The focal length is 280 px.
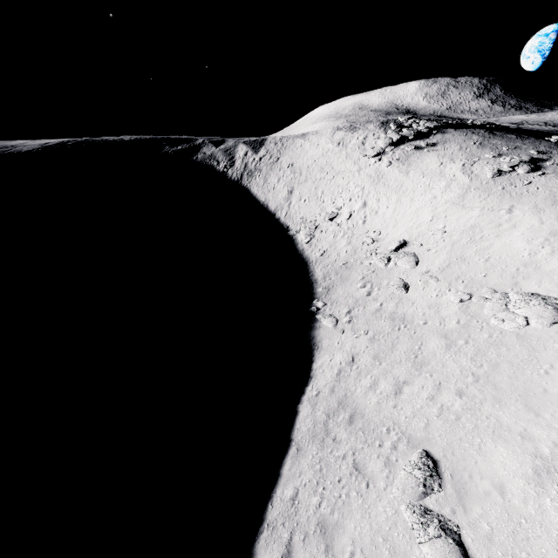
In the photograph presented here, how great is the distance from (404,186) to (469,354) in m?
21.1

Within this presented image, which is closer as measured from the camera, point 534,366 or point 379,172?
point 534,366

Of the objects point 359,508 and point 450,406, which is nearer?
point 359,508

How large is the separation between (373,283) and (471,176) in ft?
50.5

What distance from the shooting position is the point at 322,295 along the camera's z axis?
21875 mm

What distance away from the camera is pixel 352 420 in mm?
11484

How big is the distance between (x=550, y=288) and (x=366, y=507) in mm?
14083

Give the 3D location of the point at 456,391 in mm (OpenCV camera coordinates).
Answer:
(7124, 4534, 11203)

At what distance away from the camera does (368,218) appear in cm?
2789

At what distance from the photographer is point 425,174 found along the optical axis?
28.5 m

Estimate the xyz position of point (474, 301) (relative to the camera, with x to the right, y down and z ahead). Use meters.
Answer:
(10.99, 1.25, 15.66)

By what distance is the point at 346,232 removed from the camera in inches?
1099

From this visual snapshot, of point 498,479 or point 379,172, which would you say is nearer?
point 498,479

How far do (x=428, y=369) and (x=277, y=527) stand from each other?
8.84m

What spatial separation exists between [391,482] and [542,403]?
5995 millimetres

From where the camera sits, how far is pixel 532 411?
9500 mm

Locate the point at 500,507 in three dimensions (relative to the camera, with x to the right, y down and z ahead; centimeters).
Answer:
(592, 610, 744)

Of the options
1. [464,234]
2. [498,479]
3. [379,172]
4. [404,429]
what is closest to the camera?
[498,479]

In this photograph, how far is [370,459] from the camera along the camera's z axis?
31.7ft

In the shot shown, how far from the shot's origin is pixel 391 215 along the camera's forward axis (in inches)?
1051

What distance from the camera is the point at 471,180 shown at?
83.6 ft

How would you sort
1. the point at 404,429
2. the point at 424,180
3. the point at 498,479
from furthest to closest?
the point at 424,180 > the point at 404,429 > the point at 498,479

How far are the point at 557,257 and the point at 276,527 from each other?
1941cm
